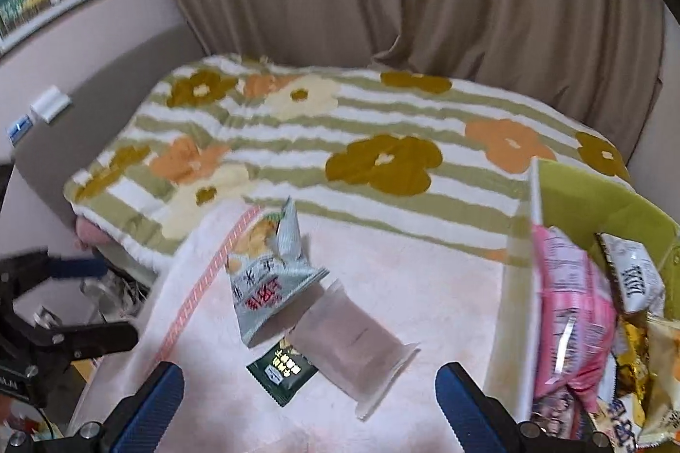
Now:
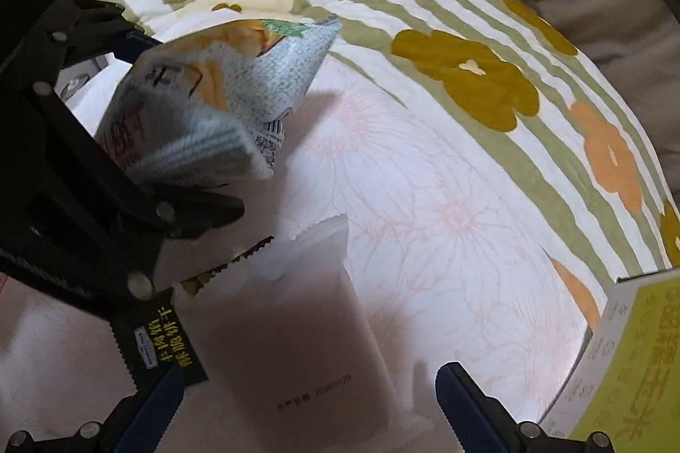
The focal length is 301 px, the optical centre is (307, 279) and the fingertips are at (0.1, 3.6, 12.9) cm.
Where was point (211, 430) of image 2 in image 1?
[321, 403]
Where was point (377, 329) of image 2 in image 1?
[376, 319]
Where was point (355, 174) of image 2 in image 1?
[337, 265]
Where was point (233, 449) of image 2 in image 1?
[337, 409]
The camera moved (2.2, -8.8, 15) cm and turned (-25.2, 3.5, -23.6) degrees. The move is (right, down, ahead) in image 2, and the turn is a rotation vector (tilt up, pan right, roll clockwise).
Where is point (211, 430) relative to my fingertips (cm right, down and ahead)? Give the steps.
In image 1: (321, 403)
Lens distortion: noticeable, but triangulation still works here
With the camera's turn undone = (321, 403) rotated by (25.2, -3.5, 23.6) degrees = (281, 260)
Disparity in y = 260 − 430 = -170 px
Pixels from centre = 260 − 279 = -19 px
Depth = (focal length × move down − pixels from centre × move ahead) / disparity = (301 × (-8.8) − (-19) × 15) / (-170) = (-2648.8 − (-285)) / (-170) = -2363.8 / (-170) = 13.9 cm
Right of the camera ≈ -5.1 cm
Down from the camera ≈ 8.0 cm
From the fingertips = (right, down, depth) − fingertips = (-5.1, 8.0, 13.9) − (0.1, 3.6, 12.9) = (-5.2, 4.4, 1.0) cm
Is that point where the fingertips would close? no
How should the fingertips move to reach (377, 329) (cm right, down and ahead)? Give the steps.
In image 1: (376, 319)
Lens distortion: small
With the camera's turn undone = (376, 319) rotated by (25.2, -3.5, 23.6) degrees = (364, 209)
Disparity in y = 209 − 329 = -120 px
Pixels from centre = 209 − 279 = -70 px
Depth = (focal length × move down − pixels from centre × move ahead) / disparity = (301 × (-8.8) − (-70) × 15) / (-120) = (-2648.8 − (-1050)) / (-120) = -1598.8 / (-120) = 13.3 cm
Right of the camera = (x − centre x) × depth / focal length = (377 − 307) × 13.3 / 301 = 3.1 cm
Down from the camera = (y − centre y) × depth / focal length = (329 − 279) × 13.3 / 301 = 2.2 cm
From the fingertips = (right, down, depth) − fingertips = (3.1, 2.2, 13.3) − (0.1, 3.6, 12.9) = (3.0, -1.4, 0.4) cm
Is that point where the fingertips would close? maybe
